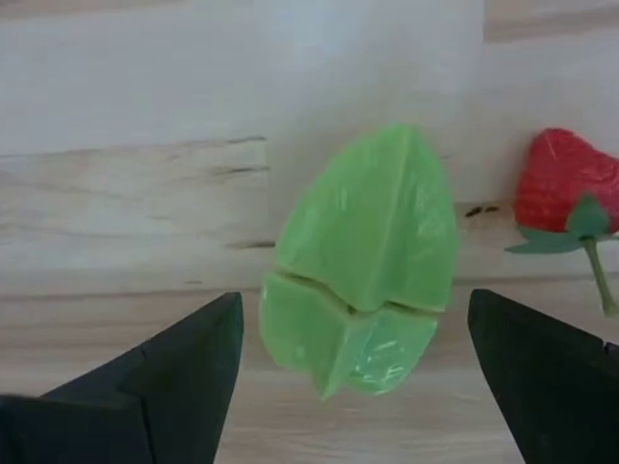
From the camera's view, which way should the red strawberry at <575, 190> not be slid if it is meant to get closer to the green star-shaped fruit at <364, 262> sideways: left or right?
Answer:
right
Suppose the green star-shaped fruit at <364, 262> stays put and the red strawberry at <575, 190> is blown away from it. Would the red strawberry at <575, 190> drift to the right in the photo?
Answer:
yes
